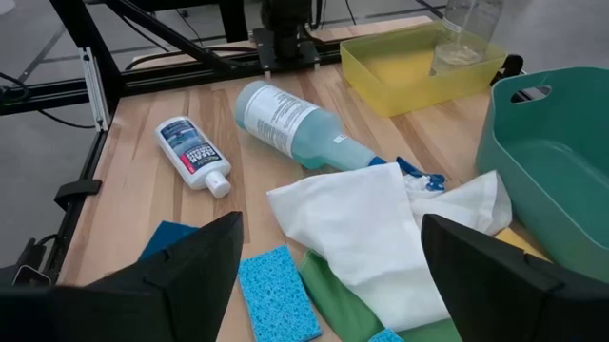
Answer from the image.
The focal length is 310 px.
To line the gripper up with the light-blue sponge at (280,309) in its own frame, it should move 0.036 m to the left and 0.186 m down.
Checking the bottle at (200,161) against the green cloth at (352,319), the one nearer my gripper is the green cloth.
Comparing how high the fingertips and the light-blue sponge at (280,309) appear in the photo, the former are higher.
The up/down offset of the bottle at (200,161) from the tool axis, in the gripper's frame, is 0.086 m down.
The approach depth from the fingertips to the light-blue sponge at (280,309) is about 0.151 m.
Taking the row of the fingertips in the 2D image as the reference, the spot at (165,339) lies below it.
